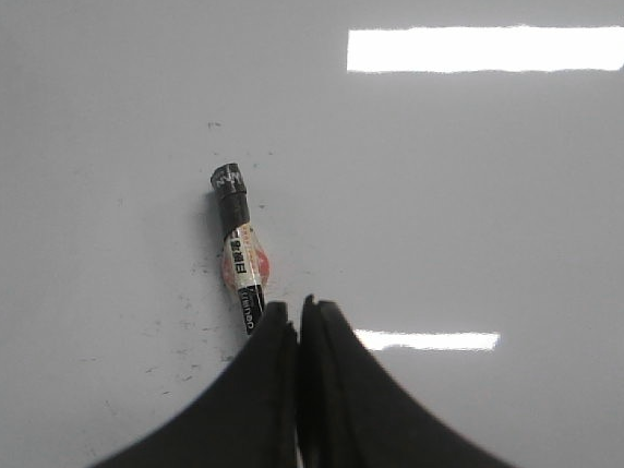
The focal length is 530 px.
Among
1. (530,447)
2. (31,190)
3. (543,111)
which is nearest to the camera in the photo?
(530,447)

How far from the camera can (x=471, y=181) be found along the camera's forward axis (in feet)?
1.223

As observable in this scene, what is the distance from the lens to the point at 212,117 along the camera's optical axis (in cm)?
37.4

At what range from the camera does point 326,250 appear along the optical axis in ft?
1.170

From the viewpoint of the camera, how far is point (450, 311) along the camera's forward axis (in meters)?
0.351

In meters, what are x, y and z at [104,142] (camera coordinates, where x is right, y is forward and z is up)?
(-0.142, 0.365, 0.063)

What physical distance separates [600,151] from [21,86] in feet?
1.342

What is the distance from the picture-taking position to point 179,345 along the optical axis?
0.336m

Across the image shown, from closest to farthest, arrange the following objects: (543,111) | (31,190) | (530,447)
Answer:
(530,447) → (31,190) → (543,111)

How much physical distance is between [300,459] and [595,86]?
0.383 metres

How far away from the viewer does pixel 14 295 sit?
0.338 meters

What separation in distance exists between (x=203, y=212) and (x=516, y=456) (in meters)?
0.247

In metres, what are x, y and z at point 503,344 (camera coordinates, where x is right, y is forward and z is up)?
(0.122, 0.348, -0.070)

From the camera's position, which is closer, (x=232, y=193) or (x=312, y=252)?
(x=232, y=193)

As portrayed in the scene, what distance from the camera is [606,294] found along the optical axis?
0.359 meters

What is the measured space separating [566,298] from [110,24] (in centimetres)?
36.9

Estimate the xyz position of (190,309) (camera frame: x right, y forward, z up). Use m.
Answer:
(-0.078, 0.342, -0.048)

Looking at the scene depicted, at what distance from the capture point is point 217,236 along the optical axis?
13.94 inches

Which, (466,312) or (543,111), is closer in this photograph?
(466,312)

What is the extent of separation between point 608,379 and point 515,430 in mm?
69

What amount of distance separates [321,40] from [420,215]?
0.485 feet

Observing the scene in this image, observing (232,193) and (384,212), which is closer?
(232,193)

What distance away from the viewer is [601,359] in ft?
1.141
